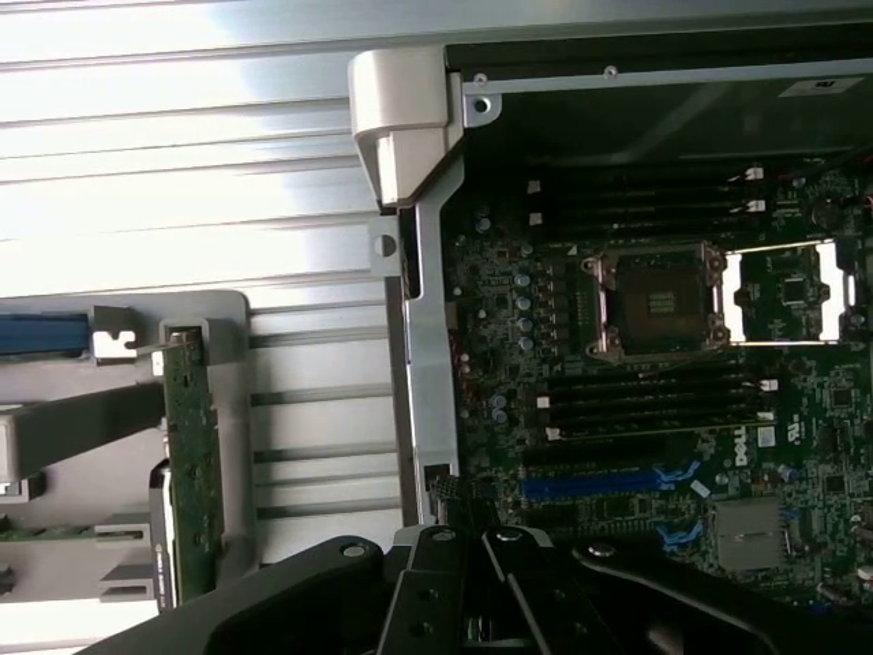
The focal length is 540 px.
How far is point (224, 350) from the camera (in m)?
0.350
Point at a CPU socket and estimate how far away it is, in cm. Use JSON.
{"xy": [659, 294], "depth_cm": 35.3}
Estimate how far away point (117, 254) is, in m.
0.367
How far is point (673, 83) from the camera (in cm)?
20.9
